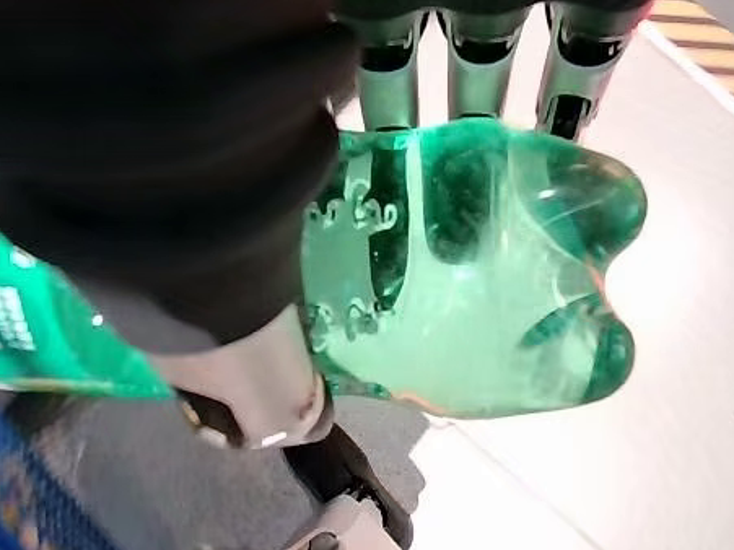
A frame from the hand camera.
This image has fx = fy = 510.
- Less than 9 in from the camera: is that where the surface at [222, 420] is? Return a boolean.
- true
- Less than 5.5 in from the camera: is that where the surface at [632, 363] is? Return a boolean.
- true
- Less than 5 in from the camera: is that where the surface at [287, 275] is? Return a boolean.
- true
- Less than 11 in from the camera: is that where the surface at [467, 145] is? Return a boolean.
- true
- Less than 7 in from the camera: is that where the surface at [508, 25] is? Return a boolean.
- true
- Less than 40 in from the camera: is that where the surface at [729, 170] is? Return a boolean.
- true
